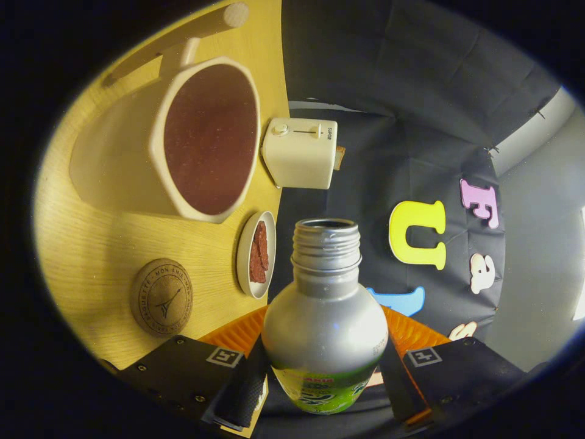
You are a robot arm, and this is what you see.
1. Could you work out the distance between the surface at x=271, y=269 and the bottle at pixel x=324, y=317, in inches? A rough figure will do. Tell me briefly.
~15 inches
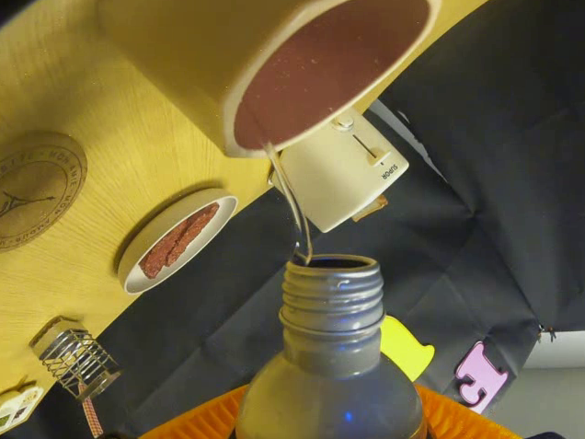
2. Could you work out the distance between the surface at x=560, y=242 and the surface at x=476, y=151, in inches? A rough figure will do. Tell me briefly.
~21 inches
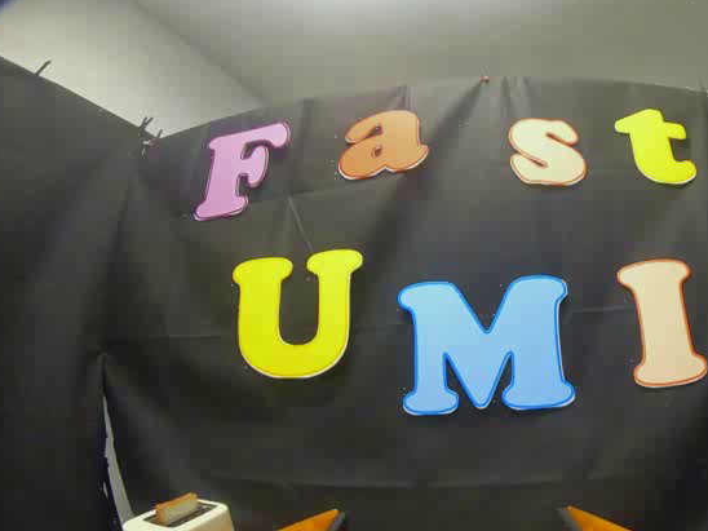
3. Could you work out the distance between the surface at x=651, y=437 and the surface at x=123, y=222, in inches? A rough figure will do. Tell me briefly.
~64 inches
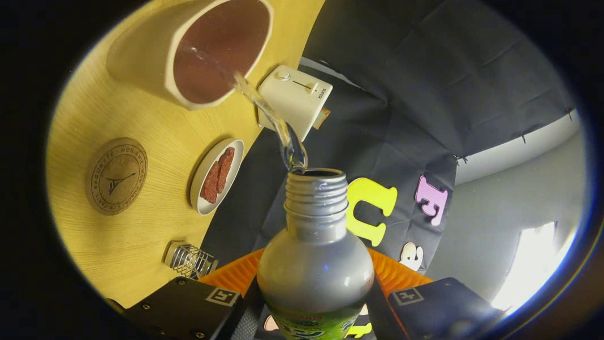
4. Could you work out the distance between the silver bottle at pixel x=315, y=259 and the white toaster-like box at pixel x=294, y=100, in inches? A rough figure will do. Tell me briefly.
~15 inches
